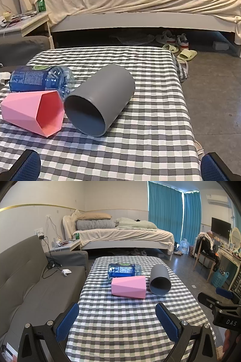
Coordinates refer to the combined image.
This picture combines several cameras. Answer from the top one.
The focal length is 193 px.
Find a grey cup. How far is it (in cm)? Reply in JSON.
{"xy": [101, 100], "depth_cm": 24.4}
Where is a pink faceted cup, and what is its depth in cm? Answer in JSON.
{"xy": [34, 111], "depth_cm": 23.8}
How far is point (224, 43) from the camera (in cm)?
174.0
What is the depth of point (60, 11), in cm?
156.7
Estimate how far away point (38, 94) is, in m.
0.249
